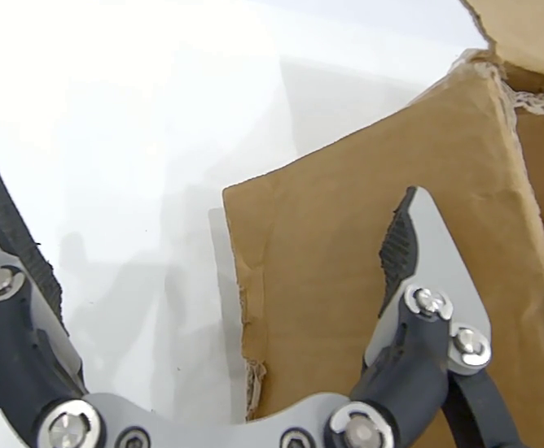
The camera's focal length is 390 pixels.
How far is the white worktop at pixel [98, 79] from me, looking through this camera? (Unit: cm) Leave out the unit. -> 23.0
Which of the point at [372, 353] or the point at [304, 59] is the shorter distance from the camera? -> point at [372, 353]
Can you tell how far the point at [391, 344] is from the camera? (Unit: cm) Leave out the unit. -> 8.8
Estimate how far from the lens the point at [131, 183] is. (Unit: cm) Leave out the unit. -> 22.4
For the point at [85, 233] and the point at [360, 104], whose distance to the camera is larger? -> point at [360, 104]
i need the depth for the point at [38, 110]
(Unit: cm) Leave out the unit. -> 20.7
Give the 3D distance separating the white worktop at pixel [98, 79] and the point at [38, 110]. (Unit: cm) Leave out the unit. -> 4.3
